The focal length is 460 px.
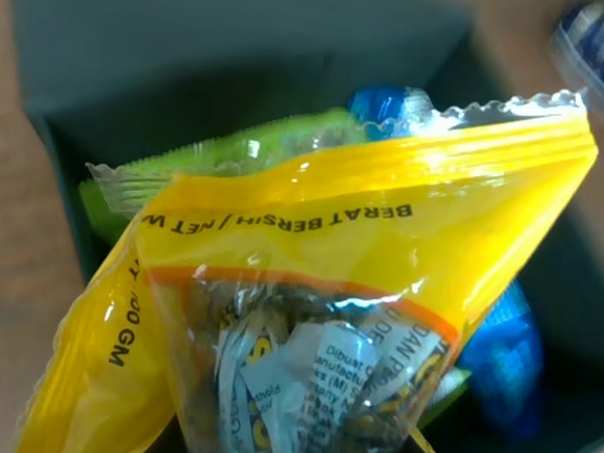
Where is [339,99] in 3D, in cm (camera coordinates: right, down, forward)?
(1.9, -6.5, 23.5)

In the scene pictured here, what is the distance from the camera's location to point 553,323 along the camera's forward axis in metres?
0.224

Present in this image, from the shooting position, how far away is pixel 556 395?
0.709 ft

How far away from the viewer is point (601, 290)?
0.642 ft

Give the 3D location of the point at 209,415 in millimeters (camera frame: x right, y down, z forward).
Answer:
(-14, 28, 68)

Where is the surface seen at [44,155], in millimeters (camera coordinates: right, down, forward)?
(-135, -37, 233)

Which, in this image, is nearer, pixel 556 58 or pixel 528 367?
pixel 528 367

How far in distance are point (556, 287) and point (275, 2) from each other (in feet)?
0.622

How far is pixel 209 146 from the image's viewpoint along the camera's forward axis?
0.219m

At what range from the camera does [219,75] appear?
7.19 inches

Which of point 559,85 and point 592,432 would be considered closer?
point 592,432

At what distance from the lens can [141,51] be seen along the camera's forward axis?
0.601 feet

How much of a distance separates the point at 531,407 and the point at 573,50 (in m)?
0.260

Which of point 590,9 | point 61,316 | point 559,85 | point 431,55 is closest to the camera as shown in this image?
point 61,316

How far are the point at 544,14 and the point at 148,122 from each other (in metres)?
0.336

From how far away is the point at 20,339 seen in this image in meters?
0.204

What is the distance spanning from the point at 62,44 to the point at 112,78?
3.8cm

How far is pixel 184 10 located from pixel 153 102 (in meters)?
0.061

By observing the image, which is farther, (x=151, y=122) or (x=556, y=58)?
(x=556, y=58)

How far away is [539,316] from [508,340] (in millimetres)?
30

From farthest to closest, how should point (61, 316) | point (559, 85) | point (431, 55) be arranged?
point (559, 85)
point (431, 55)
point (61, 316)

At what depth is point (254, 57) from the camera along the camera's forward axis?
0.187m

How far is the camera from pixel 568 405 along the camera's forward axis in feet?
0.672
